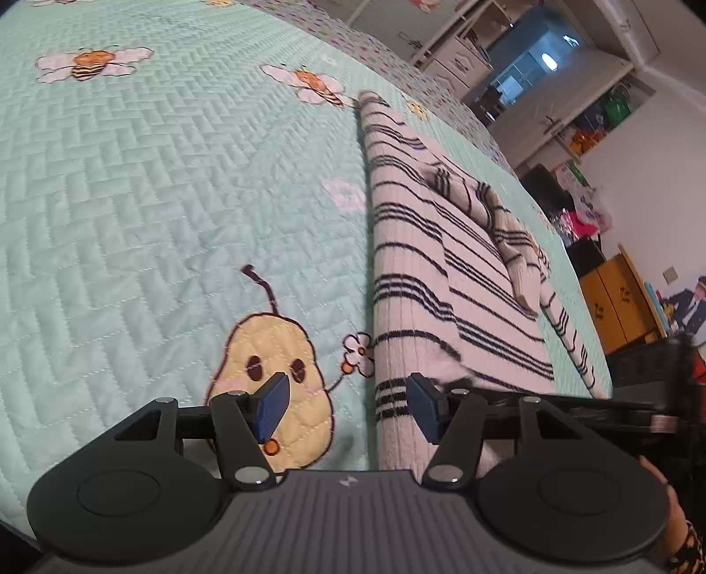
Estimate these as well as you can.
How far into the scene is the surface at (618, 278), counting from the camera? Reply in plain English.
The image puts the surface at (618, 278) at a depth of 1.115 meters.

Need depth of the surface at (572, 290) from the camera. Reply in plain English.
The distance between the lens and the surface at (572, 290) is 0.699 meters.

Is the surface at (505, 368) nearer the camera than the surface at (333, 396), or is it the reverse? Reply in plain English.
Of the surface at (333, 396) and the surface at (505, 368), the one nearer the lens is the surface at (333, 396).

